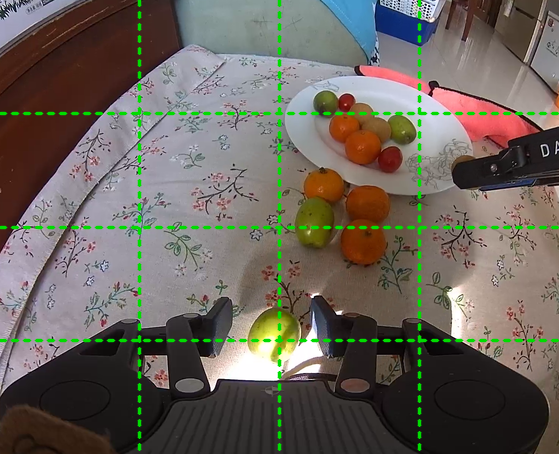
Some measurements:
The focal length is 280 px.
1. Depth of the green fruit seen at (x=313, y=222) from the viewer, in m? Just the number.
0.193
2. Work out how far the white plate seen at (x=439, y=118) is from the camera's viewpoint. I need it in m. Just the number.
0.281
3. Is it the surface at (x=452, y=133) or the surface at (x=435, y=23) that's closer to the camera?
surface at (x=452, y=133)
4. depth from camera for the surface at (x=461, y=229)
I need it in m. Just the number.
0.212
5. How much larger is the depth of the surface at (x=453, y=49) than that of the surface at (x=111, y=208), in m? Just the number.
1.172
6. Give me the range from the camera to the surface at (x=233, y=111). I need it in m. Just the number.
0.310
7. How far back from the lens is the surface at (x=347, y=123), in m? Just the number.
0.250
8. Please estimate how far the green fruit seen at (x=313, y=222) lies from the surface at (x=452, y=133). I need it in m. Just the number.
0.212
